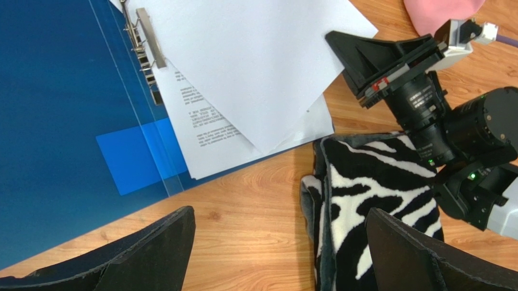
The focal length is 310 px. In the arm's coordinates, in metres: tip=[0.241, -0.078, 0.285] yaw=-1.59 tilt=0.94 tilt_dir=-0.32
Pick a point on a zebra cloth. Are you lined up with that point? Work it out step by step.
Zebra cloth: at (372, 174)
Spot straight below the gripper: (200, 190)
Gap right in the picture ≈ 0.231 m
Gap up in the picture ≈ 0.024 m
Picture right, in the arm's axes = (cos(yaw), sin(yaw)) = (cos(-1.59), sin(-1.59)) = (-0.019, -1.000)
Picture up, in the arm's axes = (-sin(yaw), cos(yaw)) = (1.000, -0.019)
Move = gap right × picture right + gap up × picture up = 0.231 × (-0.019, -1.000) + 0.024 × (1.000, -0.019) = (0.020, -0.231) m
New position = tip + move = (0.241, -0.078) + (0.020, -0.231) = (0.261, -0.309) m
Length of the move = √(0.020² + (-0.231)²) = 0.232 m
Lined up (within 0.02 m)? 0.232 ≥ 0.02, so no
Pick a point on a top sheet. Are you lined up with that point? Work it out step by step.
Top sheet: at (246, 47)
Spot straight below the gripper: (200, 190)
Gap right in the picture ≈ 0.057 m
Gap up in the picture ≈ 0.194 m
Picture right, in the arm's axes = (cos(yaw), sin(yaw)) = (cos(-1.59), sin(-1.59)) = (-0.019, -1.000)
Picture up, in the arm's axes = (-sin(yaw), cos(yaw)) = (1.000, -0.019)
Move = gap right × picture right + gap up × picture up = 0.057 × (-0.019, -1.000) + 0.194 × (1.000, -0.019) = (0.193, -0.061) m
New position = tip + move = (0.241, -0.078) + (0.193, -0.061) = (0.434, -0.139) m
Length of the move = √(0.193² + (-0.061)²) = 0.202 m
Lined up (within 0.02 m)? 0.202 ≥ 0.02, so no
